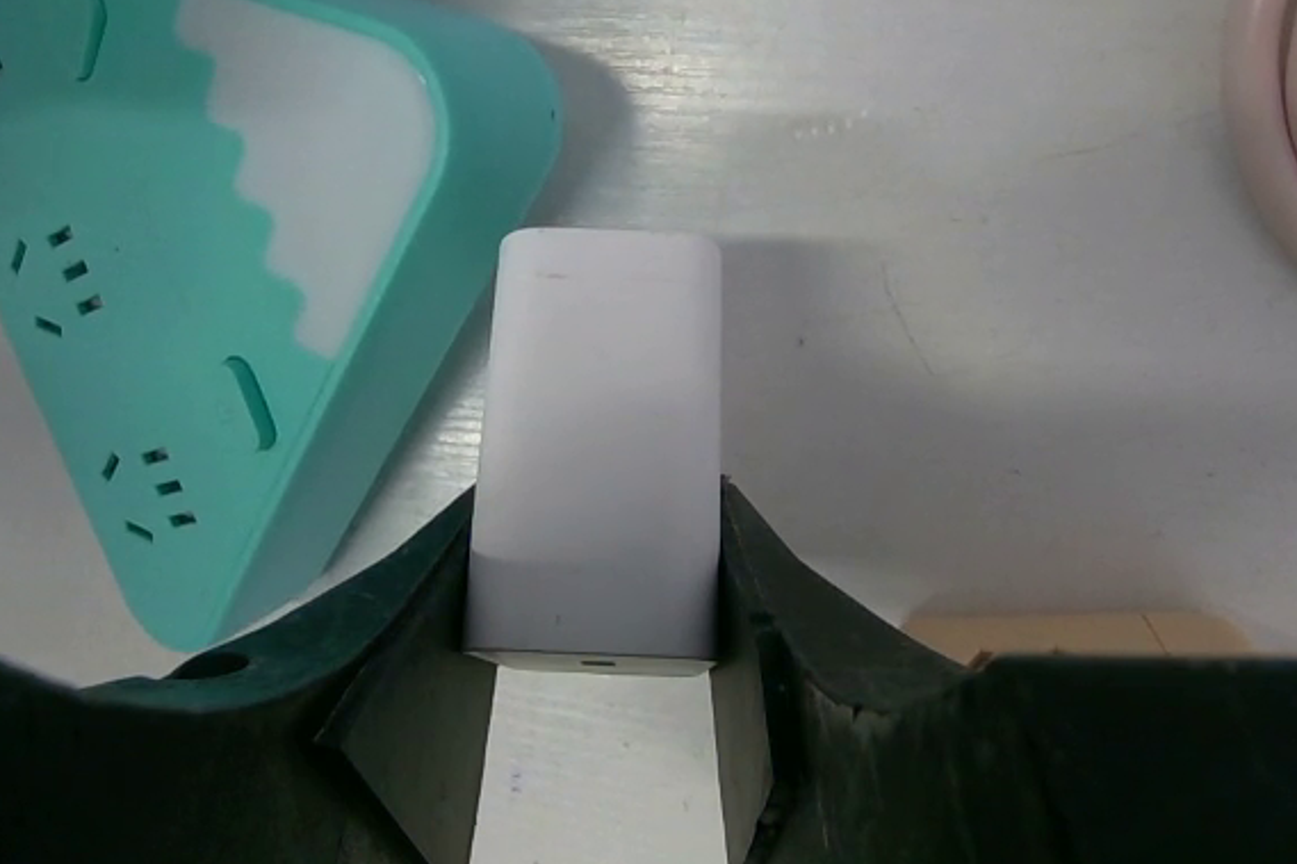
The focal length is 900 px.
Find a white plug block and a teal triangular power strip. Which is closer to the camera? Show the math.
White plug block: pixel (596, 527), depth ~ 10.8 cm
Teal triangular power strip: pixel (235, 178), depth ~ 13.5 cm
Depths: 10.8 < 13.5
Closer: white plug block
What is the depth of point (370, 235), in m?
0.128
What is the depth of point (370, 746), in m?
0.075
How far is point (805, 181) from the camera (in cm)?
15.7
